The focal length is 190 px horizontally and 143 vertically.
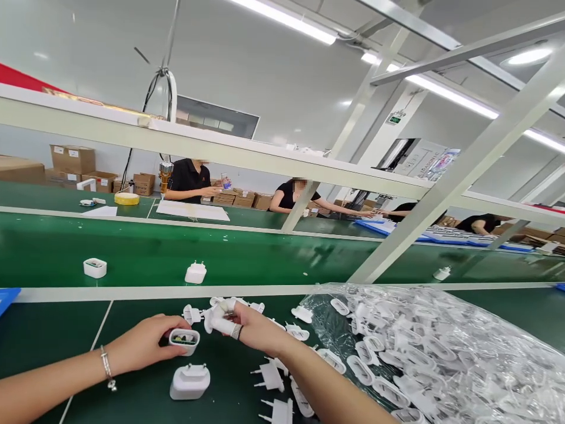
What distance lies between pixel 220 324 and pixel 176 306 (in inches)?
8.58

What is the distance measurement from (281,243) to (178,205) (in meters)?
0.669

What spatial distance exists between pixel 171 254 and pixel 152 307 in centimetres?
52.2

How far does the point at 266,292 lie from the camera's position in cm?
47.6

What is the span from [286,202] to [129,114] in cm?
150.7

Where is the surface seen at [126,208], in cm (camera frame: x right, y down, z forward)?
(-78.3, -2.5, 77.9)

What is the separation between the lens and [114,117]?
0.663 ft

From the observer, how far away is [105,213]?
2.051 feet

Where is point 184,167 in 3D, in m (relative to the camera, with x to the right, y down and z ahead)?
(-0.640, -0.396, 1.135)

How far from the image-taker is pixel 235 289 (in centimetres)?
44.8

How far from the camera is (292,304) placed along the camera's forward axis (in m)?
0.498

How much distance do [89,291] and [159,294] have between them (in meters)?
0.155

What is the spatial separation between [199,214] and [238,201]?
3152 millimetres

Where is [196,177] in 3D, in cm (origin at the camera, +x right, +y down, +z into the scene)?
(-59.9, -33.2, 123.6)

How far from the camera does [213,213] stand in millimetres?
993

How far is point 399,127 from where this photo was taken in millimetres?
5094

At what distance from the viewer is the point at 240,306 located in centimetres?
30.2

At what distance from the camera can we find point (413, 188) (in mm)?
576
